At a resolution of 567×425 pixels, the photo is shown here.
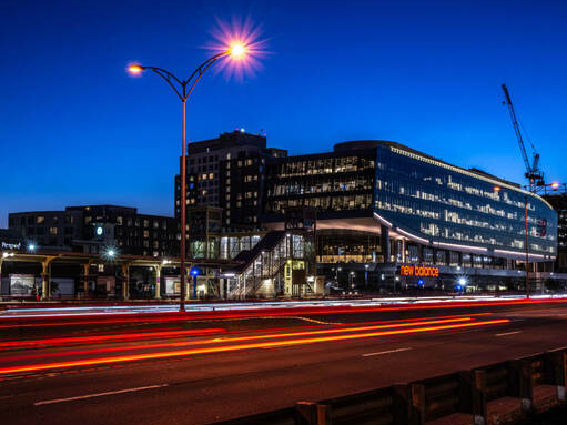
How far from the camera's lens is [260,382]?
13.4 m

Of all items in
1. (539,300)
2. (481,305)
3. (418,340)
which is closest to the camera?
(418,340)

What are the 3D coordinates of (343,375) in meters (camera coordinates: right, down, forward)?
(1.28, 3.48, 14.35)

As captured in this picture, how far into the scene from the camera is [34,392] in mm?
11994

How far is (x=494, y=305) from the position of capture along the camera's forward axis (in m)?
50.1

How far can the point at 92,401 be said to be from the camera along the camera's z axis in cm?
1121

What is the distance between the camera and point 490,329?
2884cm

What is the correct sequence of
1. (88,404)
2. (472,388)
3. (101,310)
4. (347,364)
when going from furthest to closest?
1. (101,310)
2. (347,364)
3. (88,404)
4. (472,388)

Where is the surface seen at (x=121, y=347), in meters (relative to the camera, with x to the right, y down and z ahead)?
(-4.66, 3.90, 19.33)

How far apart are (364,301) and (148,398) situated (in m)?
49.5

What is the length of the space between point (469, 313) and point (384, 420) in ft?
121

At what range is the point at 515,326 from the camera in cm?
3036

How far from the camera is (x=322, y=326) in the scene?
28.6 m

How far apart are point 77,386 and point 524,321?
89.7ft

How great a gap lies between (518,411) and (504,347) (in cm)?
1092

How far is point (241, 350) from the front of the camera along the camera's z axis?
771 inches

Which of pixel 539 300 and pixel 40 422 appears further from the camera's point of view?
pixel 539 300

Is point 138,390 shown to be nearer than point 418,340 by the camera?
Yes

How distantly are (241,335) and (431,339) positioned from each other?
6682 mm

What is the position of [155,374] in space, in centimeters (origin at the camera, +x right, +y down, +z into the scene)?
(-273, 347, 1437)

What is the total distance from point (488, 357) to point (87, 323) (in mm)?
13733

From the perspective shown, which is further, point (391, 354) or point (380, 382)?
point (391, 354)

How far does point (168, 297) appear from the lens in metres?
68.4
